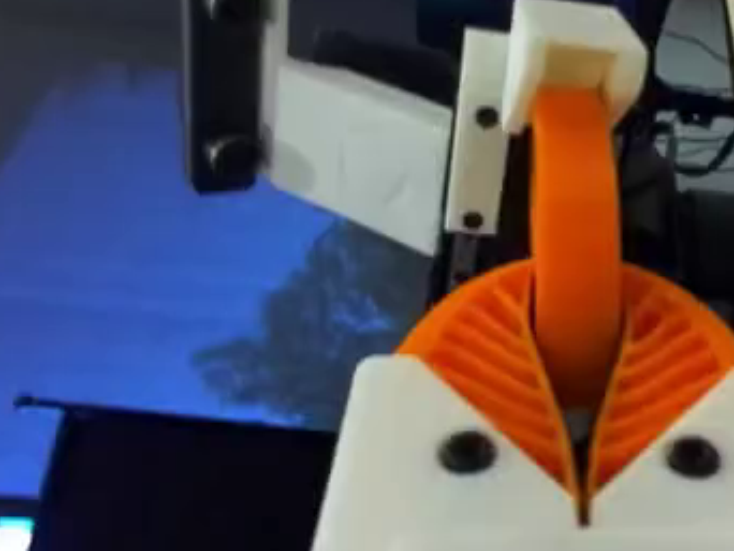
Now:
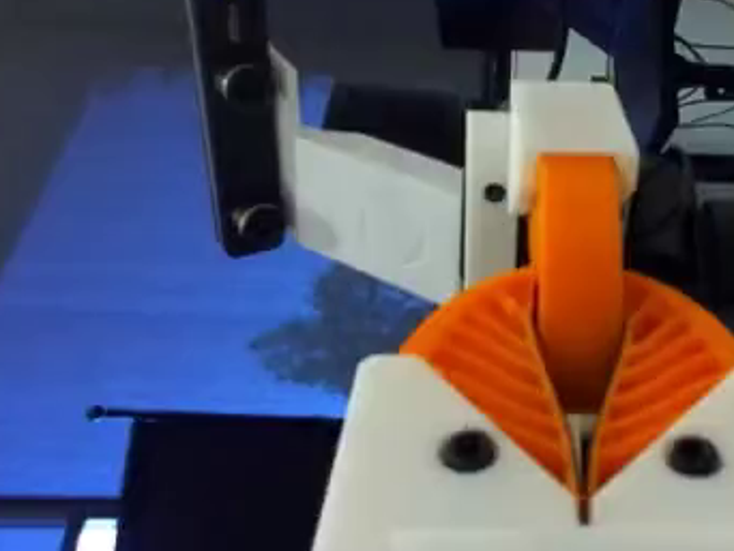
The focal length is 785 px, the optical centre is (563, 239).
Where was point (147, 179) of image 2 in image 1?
[103, 173]
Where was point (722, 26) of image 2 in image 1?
[699, 69]
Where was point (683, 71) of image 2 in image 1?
[662, 97]
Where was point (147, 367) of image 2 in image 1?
[83, 366]
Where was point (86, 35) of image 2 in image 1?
[56, 23]
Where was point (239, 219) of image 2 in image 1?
[211, 151]
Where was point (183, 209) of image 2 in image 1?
[139, 206]
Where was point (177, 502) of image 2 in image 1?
[102, 503]
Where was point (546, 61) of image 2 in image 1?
hidden
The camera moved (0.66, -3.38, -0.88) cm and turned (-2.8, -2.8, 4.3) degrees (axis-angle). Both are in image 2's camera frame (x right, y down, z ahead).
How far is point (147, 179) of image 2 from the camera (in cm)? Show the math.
Same point in image 1: (103, 173)
Lens distortion: small
With the camera's turn undone = (103, 173) rotated by (2.8, 2.8, -4.3) degrees = (146, 169)
Parallax in y = 169 - 179 = -10 px
Pixels from centre = 169 - 239 = -70 px
Depth = (focal length * move down - pixels from centre * move ahead) / parallax = (785 * (-3.38) - (-70) * (-0.88)) / (-10) = (-2653.3 - 61.6) / (-10) = -2714.9 / (-10) = 271.5 cm
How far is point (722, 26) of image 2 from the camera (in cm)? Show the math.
Same point in image 1: (699, 69)
Lens distortion: small
With the camera's turn undone = (699, 69) rotated by (2.8, 2.8, -4.3) degrees = (726, 15)
Parallax in y = 15 - 26 = -11 px
Pixels from centre = 15 - 239 = -224 px
Depth = (focal length * move down - pixels from centre * move ahead) / parallax = (785 * (-3.38) - (-224) * (-0.88)) / (-11) = (-2653.3 - 197.12) / (-11) = -2850.42 / (-11) = 259.1 cm
